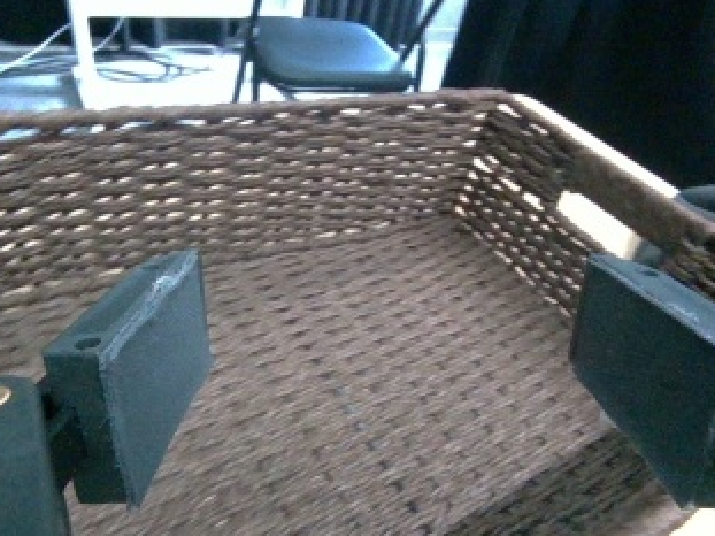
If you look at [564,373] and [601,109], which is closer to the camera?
[564,373]

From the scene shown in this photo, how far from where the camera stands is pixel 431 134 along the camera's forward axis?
36.7 cm

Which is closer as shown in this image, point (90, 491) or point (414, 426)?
point (90, 491)

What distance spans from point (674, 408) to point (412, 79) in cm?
123.2

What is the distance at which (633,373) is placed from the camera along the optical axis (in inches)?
3.39

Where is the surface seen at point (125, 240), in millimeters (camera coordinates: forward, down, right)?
(294, -17, -139)

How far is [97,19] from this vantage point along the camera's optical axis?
1846 millimetres

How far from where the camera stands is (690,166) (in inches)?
51.39

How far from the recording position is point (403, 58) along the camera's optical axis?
1.275 meters

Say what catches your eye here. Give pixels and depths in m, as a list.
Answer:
- woven basket floor (364, 337): 0.325 m

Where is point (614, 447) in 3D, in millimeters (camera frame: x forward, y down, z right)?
(296, 106, 152)

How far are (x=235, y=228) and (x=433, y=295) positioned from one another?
5.82 inches

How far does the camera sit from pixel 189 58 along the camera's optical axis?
203.2cm

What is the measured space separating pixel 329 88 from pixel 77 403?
1124 mm

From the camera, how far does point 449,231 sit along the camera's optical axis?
0.427 meters

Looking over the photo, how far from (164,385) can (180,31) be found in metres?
2.365

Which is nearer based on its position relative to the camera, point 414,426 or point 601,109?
point 414,426

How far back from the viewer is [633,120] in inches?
56.32
